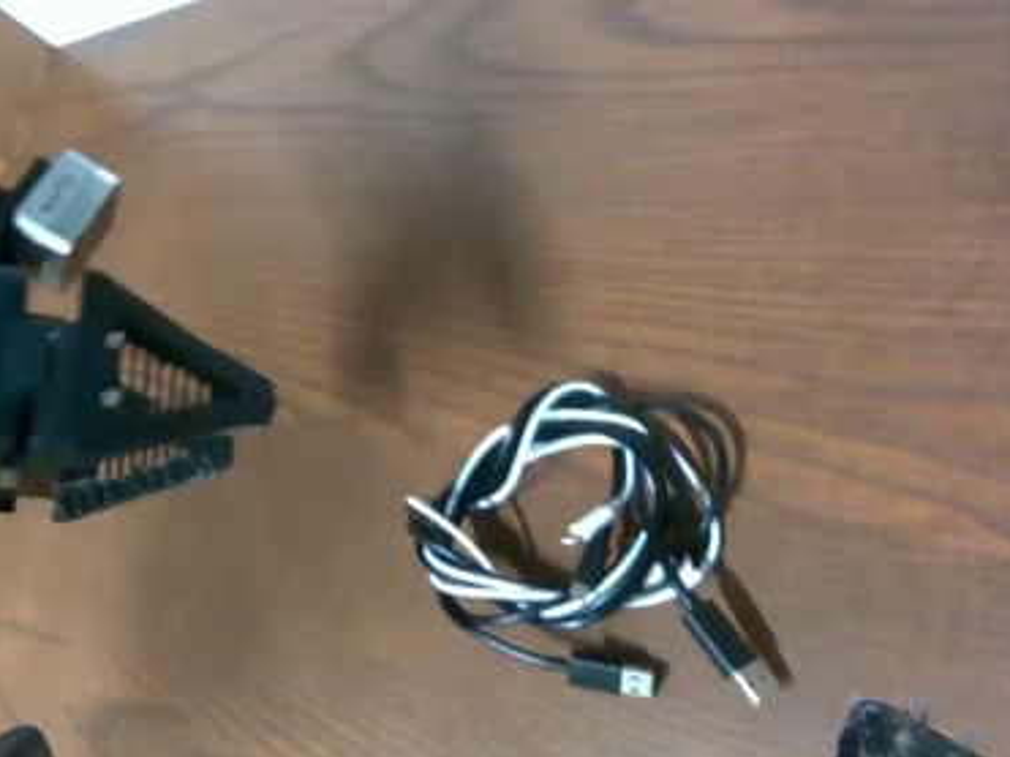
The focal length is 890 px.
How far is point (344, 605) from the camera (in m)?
0.456
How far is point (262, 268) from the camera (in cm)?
58.2
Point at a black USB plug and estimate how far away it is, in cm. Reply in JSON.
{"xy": [711, 627], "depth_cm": 33.1}
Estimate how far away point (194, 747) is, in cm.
49.6
